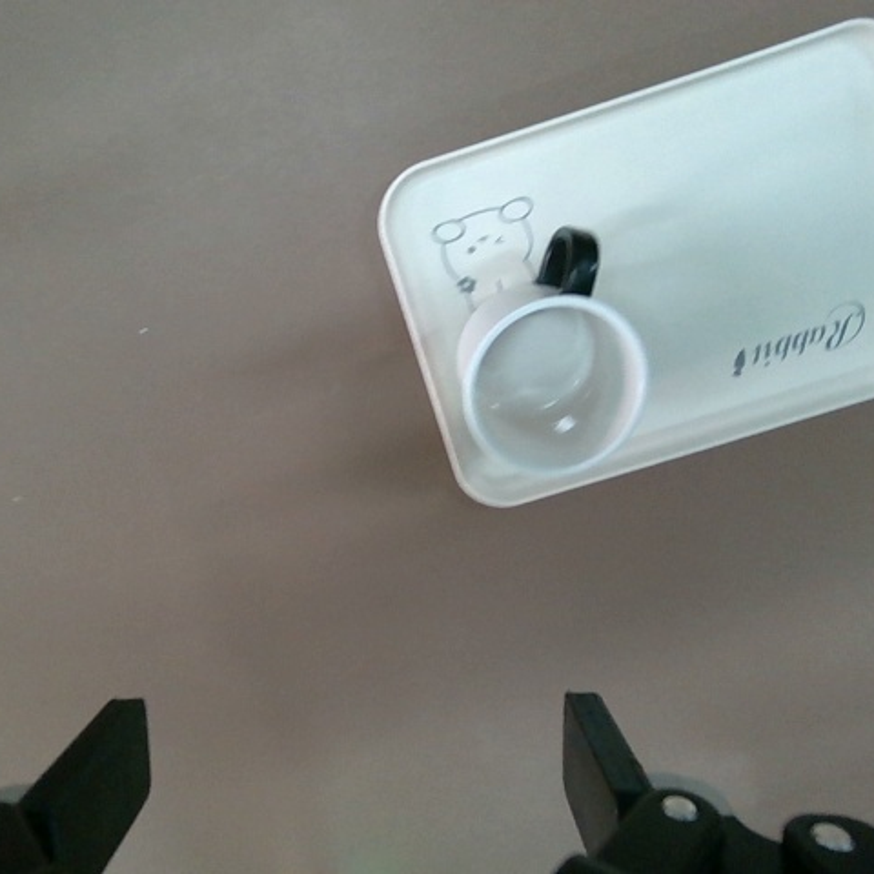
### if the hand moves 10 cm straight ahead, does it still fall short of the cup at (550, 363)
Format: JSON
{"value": true}

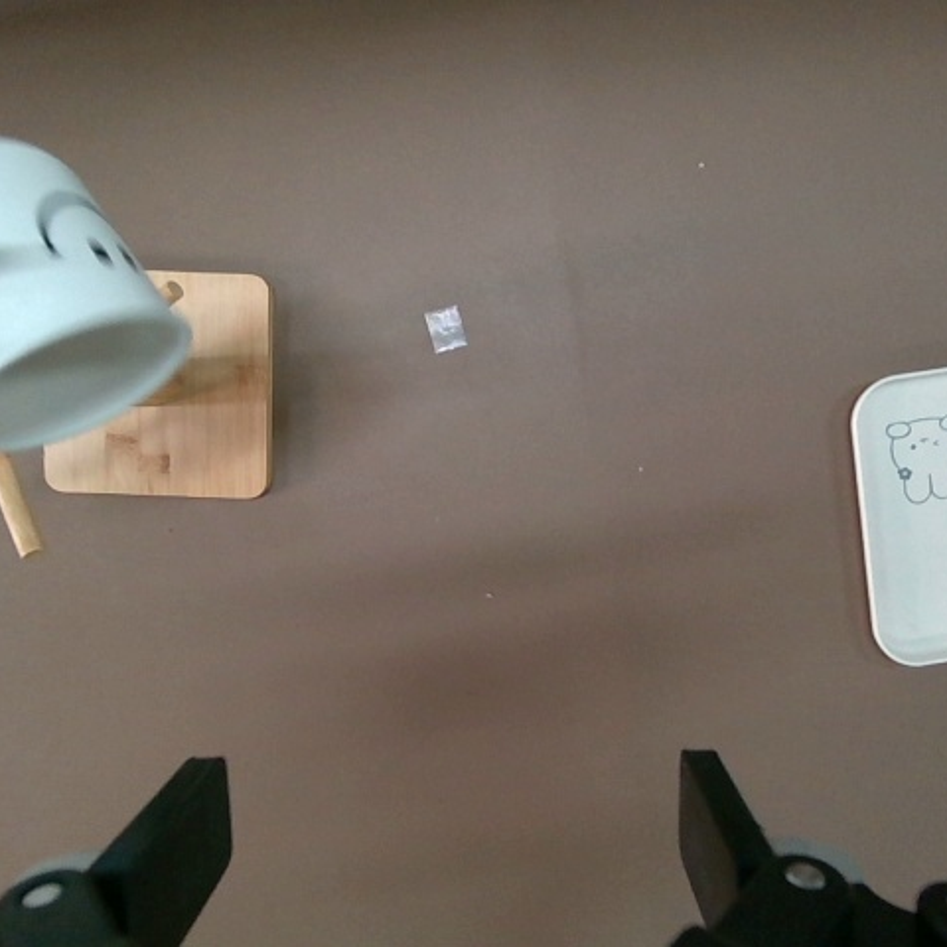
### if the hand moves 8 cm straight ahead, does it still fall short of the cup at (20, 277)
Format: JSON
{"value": true}

